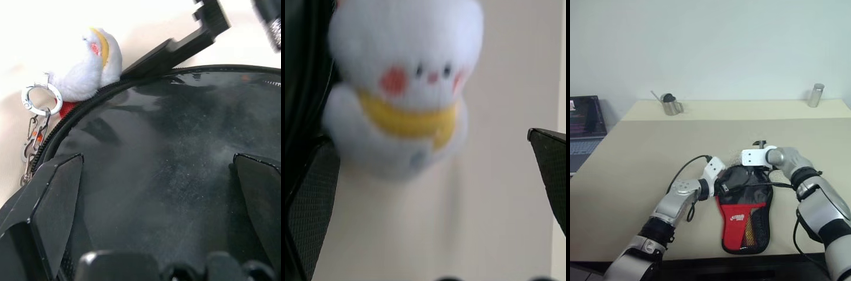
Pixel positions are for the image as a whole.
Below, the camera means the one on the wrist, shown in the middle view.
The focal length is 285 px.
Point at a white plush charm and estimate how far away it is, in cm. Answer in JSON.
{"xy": [403, 75], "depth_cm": 8.3}
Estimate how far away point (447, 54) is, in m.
0.085
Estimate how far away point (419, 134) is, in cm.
9.0
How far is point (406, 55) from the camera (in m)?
0.081
